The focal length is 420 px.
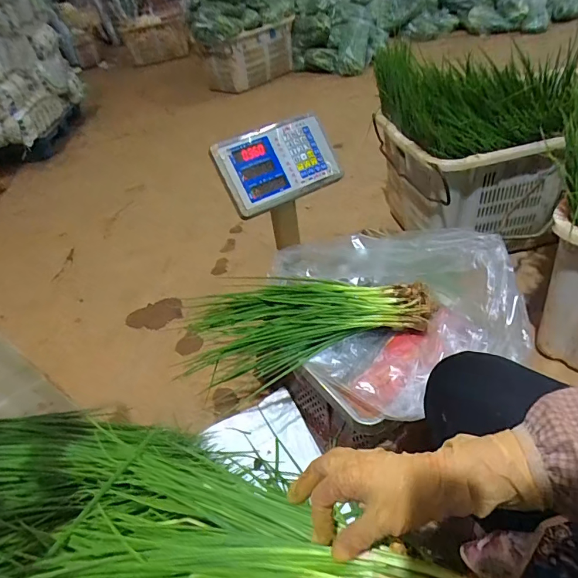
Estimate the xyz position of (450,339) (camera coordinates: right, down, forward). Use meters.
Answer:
(0.248, 0.078, 0.639)

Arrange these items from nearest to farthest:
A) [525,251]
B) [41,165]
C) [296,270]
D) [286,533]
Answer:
1. [286,533]
2. [296,270]
3. [525,251]
4. [41,165]

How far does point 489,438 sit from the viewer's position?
335 millimetres

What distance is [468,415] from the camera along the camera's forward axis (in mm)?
443

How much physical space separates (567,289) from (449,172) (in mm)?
370

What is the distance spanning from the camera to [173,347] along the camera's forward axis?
3.736 feet

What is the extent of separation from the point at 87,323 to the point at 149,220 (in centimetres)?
66.4

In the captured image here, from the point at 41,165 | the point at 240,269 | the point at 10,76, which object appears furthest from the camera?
the point at 41,165

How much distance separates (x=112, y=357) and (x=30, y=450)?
58.9 centimetres

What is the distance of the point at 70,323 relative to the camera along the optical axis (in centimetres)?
129.9

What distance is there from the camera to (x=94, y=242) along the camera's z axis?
1.64 meters

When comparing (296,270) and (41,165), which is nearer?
(296,270)

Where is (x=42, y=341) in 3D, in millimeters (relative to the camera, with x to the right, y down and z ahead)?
(-752, 160, 1267)

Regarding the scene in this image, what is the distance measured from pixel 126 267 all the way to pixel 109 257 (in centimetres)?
9.5

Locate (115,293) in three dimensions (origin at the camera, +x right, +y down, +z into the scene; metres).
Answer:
(-0.567, 0.016, 1.361)

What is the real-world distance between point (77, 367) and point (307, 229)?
3.135 feet

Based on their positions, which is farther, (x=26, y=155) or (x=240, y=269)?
(x=26, y=155)

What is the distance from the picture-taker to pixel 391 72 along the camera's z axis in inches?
42.58

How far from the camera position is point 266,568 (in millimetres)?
358

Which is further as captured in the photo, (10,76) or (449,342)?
(10,76)

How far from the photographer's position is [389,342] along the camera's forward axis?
28.66 inches

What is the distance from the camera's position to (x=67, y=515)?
56.9 centimetres

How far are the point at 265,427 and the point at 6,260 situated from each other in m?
1.52
